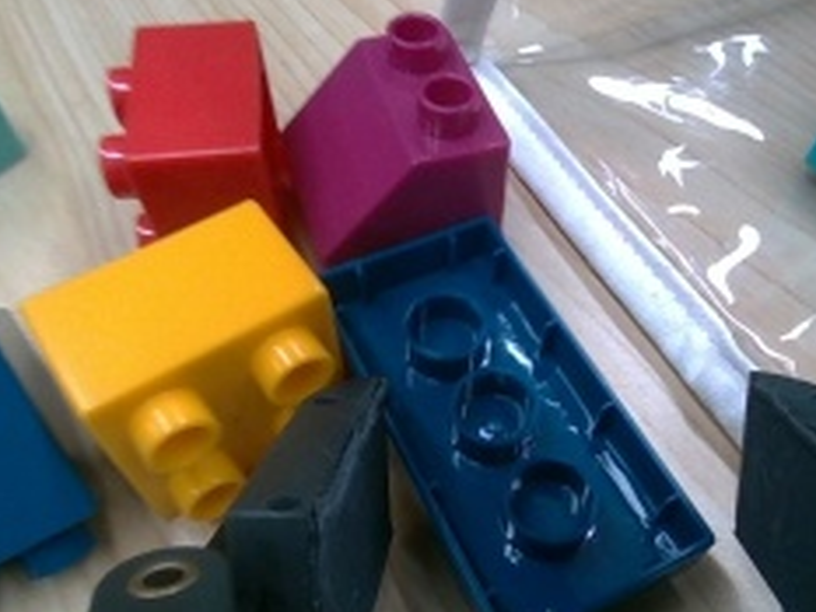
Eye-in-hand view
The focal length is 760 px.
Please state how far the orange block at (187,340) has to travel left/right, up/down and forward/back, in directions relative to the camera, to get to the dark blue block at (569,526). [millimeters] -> 46 mm to the right / 24 mm down / 14 mm forward.
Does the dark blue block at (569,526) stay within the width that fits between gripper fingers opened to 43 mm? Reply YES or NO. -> YES.
